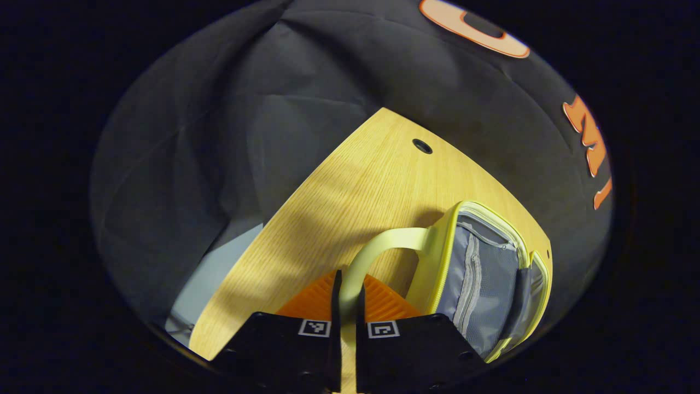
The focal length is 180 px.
Operator: how far between the spot at pixel (491, 182) and the wooden table seen at (350, 186)
Answer in mm. Answer in a sentence.
Robot: The actual distance between the spot at pixel (491, 182) and the wooden table seen at (350, 186) is close to 526 mm.
Operator: In this image, which is closer: the wooden table seen at (350, 186) or the spot at pixel (220, 231)? Answer in a sentence.
Robot: Between the wooden table seen at (350, 186) and the spot at pixel (220, 231), the one closer to the camera is the wooden table seen at (350, 186).
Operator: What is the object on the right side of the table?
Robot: It is a grey bag or case with yellow-green trim.
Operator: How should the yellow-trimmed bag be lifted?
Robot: Grip it firmly by its curved handle and lift it slowly so it doesn't swing.
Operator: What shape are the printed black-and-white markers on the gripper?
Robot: They are square.
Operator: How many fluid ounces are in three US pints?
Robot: Three US pints equal 48 US fluid ounces.
Operator: In the actual world, the spot at pixel (220, 231) is how far from the spot at pixel (384, 195) (mm)? Answer in a sentence.
Robot: The spot at pixel (220, 231) and the spot at pixel (384, 195) are 802 mm apart.
